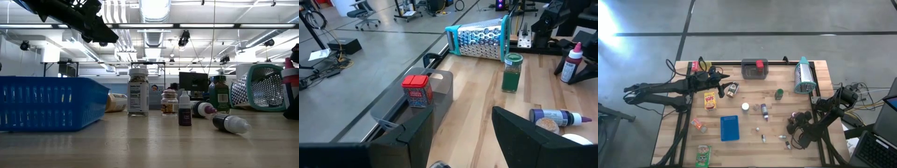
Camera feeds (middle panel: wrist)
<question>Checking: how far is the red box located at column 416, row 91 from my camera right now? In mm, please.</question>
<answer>393</answer>
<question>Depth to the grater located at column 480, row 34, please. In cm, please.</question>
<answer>52.8</answer>
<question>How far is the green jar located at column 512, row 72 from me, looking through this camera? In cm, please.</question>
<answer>39.5</answer>
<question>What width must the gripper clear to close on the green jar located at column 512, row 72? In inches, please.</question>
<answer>1.6</answer>
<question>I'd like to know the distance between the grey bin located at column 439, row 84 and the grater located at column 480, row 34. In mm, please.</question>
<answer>234</answer>
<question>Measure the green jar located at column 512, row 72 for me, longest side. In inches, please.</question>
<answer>4.4</answer>
